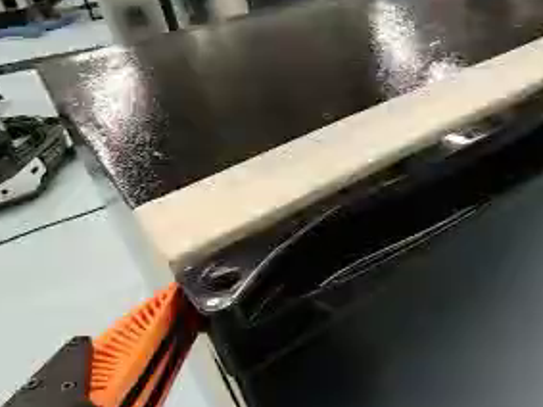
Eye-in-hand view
Prompt: depth from camera for the pale flat strip at <390, 135>
Response: 0.218 m

Prompt: Distance of the spot at <327, 164> from the lens?
Response: 0.209 m

Prompt: Answer this for the image: the spot at <52, 23> closer to the camera than the spot at <12, 166>? Reply YES or NO.
Response: NO

Prompt: From this vantage point, how far off is the spot at <484, 237>?
Response: 0.207 m

Prompt: In this picture, how far from the camera is the spot at <12, 340>?
Response: 1.351 m

Prompt: distance camera the spot at <160, 112>
Response: 0.300 m

Prompt: Report the depth value at the spot at <269, 338>.
Response: 0.166 m

Prompt: For the log: distance between the spot at <12, 166> and the pale flat strip at <390, 135>?
Response: 2.065 m

